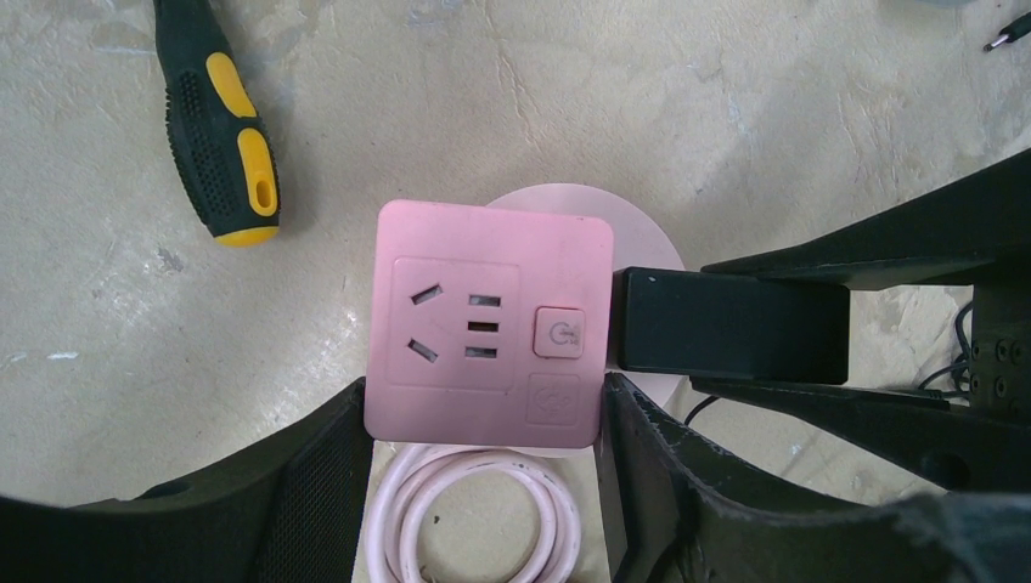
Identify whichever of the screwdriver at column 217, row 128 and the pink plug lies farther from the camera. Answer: The screwdriver.
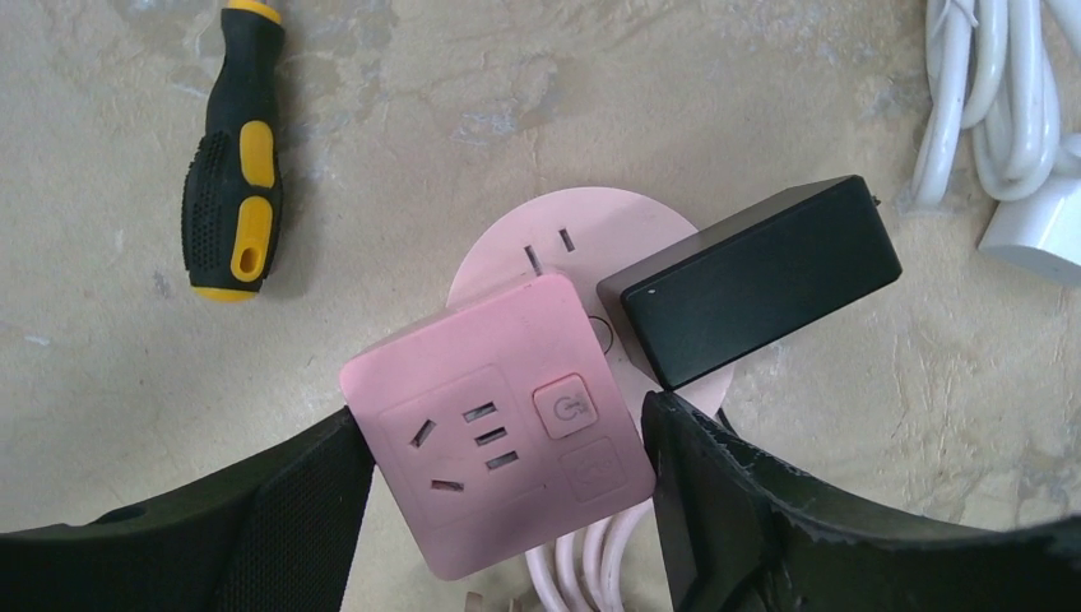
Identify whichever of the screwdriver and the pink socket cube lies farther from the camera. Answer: The screwdriver.
